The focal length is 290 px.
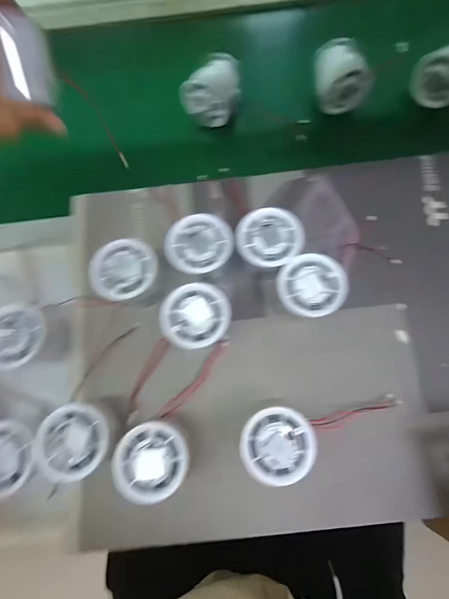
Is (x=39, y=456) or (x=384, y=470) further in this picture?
(x=384, y=470)

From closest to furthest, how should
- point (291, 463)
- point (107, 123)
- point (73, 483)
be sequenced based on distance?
point (291, 463) < point (73, 483) < point (107, 123)

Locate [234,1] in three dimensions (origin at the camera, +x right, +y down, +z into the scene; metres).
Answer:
(0.018, -0.542, 0.531)

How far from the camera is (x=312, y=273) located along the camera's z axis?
0.871ft

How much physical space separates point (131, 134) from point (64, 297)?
0.22 m

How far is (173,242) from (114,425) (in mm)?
188

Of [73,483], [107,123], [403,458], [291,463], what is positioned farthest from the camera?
[107,123]

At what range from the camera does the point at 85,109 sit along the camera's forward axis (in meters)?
0.32

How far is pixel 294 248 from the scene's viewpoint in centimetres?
27.1

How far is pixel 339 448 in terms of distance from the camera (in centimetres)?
35.1

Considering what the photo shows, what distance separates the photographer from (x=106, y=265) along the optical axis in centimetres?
26.8

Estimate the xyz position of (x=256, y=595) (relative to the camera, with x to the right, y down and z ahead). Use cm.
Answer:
(2.9, 26.5, 26.2)

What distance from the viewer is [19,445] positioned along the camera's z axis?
0.795ft

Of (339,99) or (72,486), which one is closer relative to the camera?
(72,486)

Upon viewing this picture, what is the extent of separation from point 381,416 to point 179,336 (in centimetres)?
25.5

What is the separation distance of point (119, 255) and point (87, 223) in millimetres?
101

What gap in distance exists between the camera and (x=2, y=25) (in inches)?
8.49

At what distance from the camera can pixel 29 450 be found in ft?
0.79

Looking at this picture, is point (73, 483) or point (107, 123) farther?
point (107, 123)

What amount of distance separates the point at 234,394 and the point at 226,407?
1.5cm

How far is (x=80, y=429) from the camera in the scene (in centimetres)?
24.4

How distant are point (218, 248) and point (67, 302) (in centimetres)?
17.8

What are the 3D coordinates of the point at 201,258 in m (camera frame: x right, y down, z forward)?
(-0.022, -0.039, 0.273)
